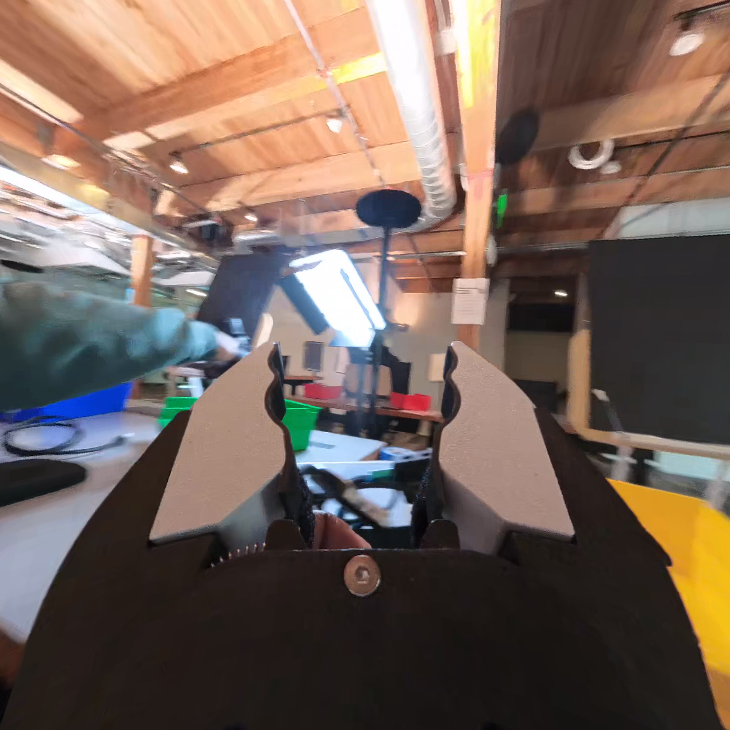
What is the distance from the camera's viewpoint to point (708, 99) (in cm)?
208.6

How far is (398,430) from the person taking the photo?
2.016 metres

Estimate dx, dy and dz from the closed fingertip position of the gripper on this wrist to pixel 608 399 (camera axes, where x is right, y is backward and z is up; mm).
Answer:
(468, -445, -75)

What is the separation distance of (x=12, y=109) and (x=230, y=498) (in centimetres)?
568.5

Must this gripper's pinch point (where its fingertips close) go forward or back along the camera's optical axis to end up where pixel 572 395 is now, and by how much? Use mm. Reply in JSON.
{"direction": "forward", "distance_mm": 472}

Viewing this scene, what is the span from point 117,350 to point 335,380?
2968 millimetres

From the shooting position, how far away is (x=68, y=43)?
8.372ft

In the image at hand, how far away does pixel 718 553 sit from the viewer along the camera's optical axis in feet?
1.192

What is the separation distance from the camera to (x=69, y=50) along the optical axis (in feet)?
8.552

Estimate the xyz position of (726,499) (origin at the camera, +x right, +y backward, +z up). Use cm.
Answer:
(353.3, -299.1, -131.3)

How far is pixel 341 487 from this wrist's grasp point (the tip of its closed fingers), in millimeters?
267

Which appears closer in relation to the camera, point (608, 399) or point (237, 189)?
point (608, 399)

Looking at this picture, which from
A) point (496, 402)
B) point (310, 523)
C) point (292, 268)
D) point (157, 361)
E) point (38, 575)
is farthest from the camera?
point (292, 268)

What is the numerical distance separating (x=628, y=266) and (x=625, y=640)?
2.800 ft

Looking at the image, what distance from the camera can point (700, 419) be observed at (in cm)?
53.6

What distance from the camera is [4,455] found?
527 millimetres

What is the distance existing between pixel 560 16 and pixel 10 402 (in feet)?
11.293

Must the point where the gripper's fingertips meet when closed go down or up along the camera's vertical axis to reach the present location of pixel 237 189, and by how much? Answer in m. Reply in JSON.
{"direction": "up", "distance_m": 2.334}

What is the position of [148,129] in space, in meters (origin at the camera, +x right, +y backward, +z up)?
(-2.065, -2.921, 2.243)

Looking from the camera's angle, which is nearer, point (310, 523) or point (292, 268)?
point (310, 523)

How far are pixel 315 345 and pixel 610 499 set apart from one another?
10.835 feet

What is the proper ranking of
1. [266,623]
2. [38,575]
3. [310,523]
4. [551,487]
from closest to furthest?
[266,623]
[551,487]
[310,523]
[38,575]

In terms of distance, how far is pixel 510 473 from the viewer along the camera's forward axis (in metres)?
0.070

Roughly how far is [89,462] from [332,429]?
2410mm

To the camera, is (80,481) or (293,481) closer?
(293,481)

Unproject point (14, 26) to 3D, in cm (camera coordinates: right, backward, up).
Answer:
(-279.5, -244.1, 270.1)

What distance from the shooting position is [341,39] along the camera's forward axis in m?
2.162
